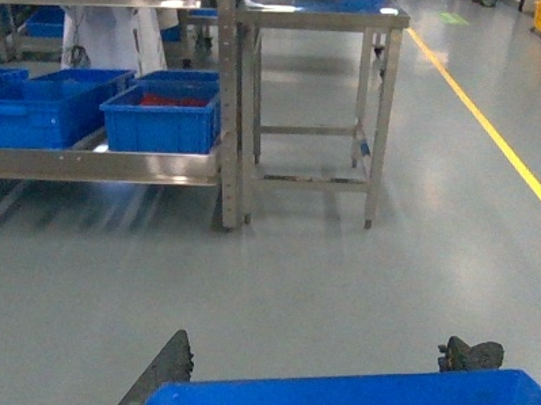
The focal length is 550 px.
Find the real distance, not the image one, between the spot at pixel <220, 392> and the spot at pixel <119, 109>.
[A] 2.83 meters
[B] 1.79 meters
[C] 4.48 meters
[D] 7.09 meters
B
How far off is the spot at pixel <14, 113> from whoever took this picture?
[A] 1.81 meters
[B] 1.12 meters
A
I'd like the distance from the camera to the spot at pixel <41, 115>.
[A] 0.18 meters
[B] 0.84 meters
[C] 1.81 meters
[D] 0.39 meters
C
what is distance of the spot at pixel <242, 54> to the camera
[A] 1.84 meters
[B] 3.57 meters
A
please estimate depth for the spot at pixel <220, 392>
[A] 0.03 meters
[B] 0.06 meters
B
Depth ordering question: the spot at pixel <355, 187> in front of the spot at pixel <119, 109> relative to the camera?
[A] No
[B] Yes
A
